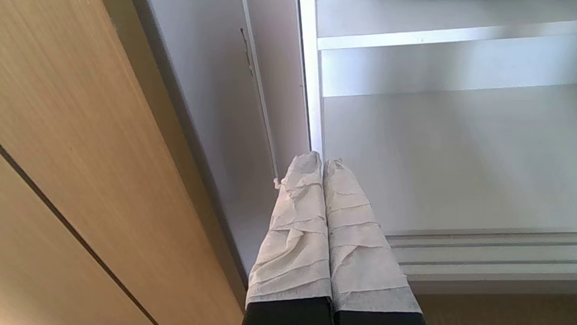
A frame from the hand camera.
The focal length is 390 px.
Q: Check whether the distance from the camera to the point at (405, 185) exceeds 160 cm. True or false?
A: false
